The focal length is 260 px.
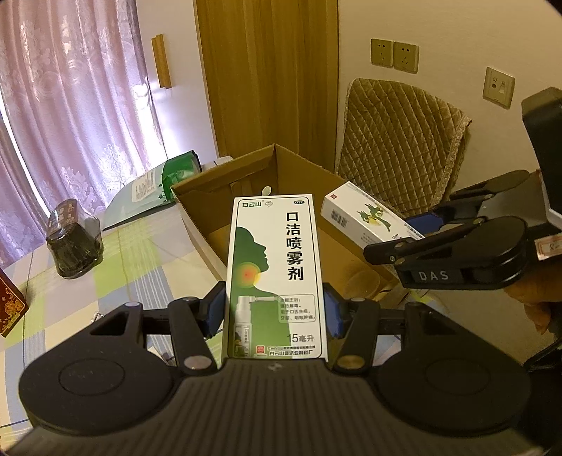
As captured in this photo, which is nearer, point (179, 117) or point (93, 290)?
point (93, 290)

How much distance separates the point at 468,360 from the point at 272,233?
127 millimetres

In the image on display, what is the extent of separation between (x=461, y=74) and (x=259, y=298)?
0.74 meters

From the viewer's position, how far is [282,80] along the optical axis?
706mm

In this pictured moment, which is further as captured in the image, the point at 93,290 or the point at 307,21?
the point at 307,21

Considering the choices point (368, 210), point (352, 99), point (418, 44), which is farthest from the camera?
point (352, 99)

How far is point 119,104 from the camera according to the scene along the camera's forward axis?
1081 mm

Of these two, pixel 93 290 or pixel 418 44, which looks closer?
pixel 93 290

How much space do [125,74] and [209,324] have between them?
4.605 feet

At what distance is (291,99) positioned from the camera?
2.497 ft

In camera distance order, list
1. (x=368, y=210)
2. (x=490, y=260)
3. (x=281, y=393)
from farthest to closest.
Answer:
(x=368, y=210) → (x=490, y=260) → (x=281, y=393)

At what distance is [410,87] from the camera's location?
23.44 inches

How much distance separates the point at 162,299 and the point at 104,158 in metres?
1.21

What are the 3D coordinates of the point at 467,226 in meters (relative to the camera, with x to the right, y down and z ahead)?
(0.117, 0.001, 0.128)

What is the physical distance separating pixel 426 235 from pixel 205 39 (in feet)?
2.06

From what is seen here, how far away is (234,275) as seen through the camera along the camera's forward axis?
0.474 ft

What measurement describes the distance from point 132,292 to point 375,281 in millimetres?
404

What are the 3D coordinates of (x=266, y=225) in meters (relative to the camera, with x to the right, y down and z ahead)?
(-0.006, 0.001, 0.163)

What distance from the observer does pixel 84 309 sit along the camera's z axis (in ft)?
1.19

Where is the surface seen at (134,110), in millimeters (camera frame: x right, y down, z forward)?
(-741, -600, 1141)

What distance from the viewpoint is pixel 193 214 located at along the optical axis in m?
0.44

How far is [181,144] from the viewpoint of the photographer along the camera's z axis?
1076 mm

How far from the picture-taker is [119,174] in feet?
4.23
